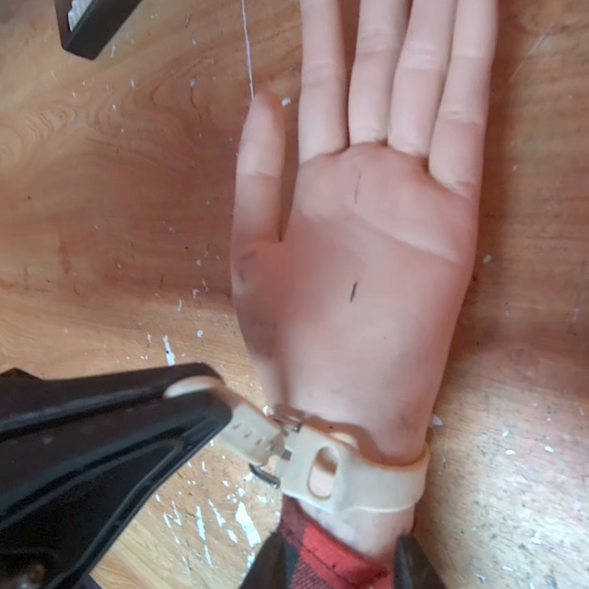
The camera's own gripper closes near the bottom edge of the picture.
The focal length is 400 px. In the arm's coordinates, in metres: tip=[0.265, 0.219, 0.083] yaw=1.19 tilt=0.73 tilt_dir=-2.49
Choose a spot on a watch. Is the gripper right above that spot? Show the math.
Watch: pixel (355, 479)
Where the gripper would land: (416, 496)
Gap right in the picture ~ -0.012 m
Gap up in the picture ~ 0.007 m
Picture right, in the arm's axes = (cos(yaw), sin(yaw)) = (cos(1.19), sin(1.19)) = (0.372, 0.928)
Picture up, in the arm's axes = (-sin(yaw), cos(yaw)) = (-0.928, 0.372)
Move = gap right * picture right + gap up * picture up = -0.012 * (0.372, 0.928) + 0.007 * (-0.928, 0.372) = (-0.011, -0.009) m
Goal = tip + move = (0.265, 0.219) + (-0.011, -0.009) = (0.254, 0.210) m
Distance to move = sqrt((-0.011)**2 + (-0.009)**2) = 0.014 m
Lined up (within 0.02 m)? 0.014 < 0.02, so yes
